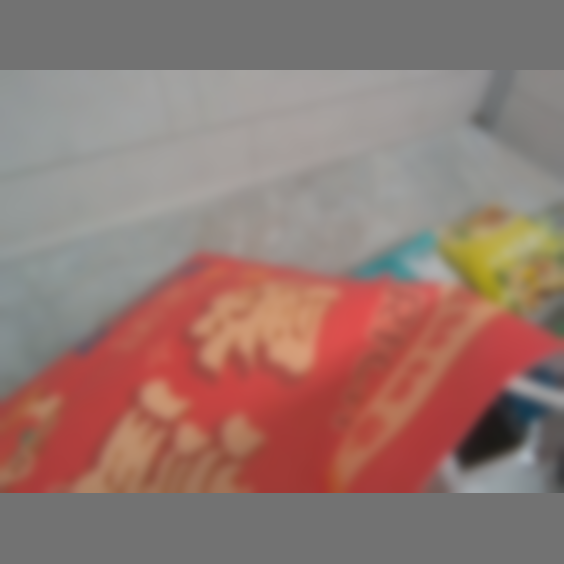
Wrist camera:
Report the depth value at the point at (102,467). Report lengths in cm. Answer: 17.6
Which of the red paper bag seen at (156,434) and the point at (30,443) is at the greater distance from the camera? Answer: point at (30,443)
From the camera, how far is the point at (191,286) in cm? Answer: 24.5
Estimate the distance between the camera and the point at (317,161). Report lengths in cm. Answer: 59.5
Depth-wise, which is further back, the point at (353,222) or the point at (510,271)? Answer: point at (353,222)
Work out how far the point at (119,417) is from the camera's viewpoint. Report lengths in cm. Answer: 19.1
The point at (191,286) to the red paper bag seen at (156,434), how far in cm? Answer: 9.3
